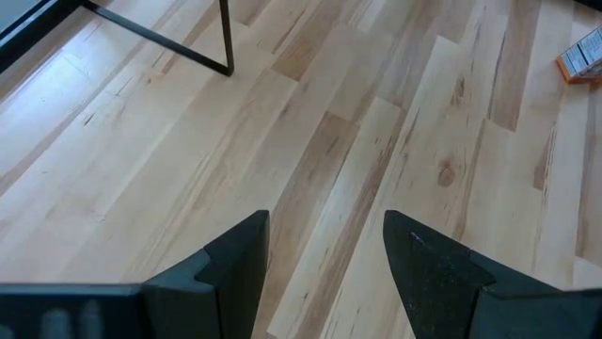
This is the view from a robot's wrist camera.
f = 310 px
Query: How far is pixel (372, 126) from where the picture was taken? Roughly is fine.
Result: 0.35 m
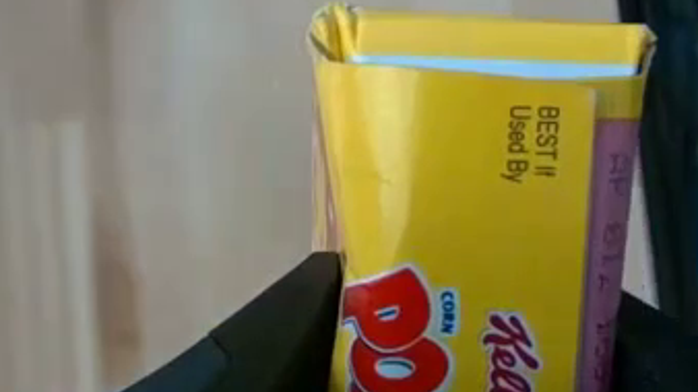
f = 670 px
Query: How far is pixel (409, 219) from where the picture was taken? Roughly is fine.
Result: 0.06 m
